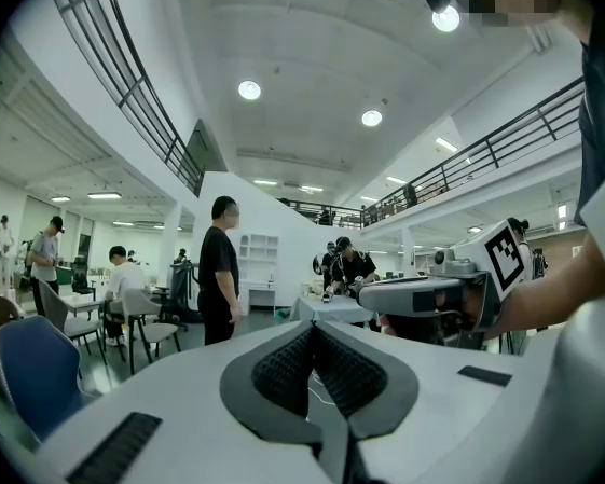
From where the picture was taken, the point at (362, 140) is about 5.800m away.
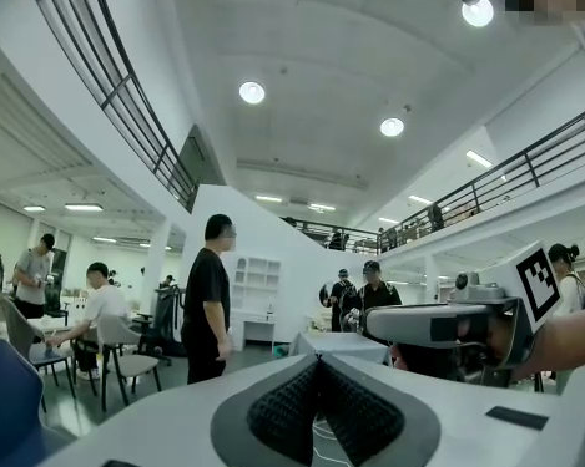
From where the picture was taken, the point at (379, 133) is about 5.488m away.
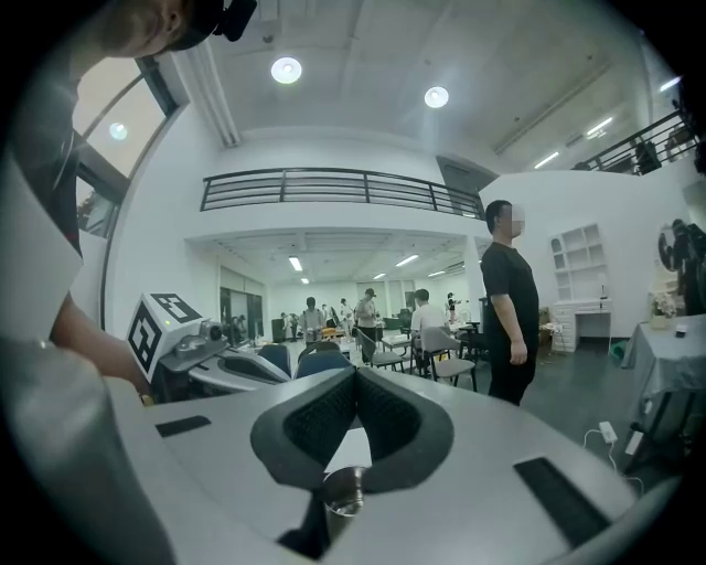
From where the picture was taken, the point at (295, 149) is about 3.194m away.
